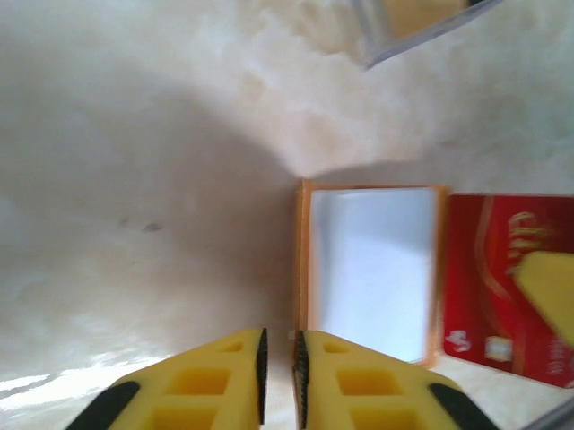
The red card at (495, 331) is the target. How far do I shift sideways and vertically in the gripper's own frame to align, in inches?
right by 4.0 inches, down by 2.0 inches
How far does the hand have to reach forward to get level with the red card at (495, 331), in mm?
57 millimetres
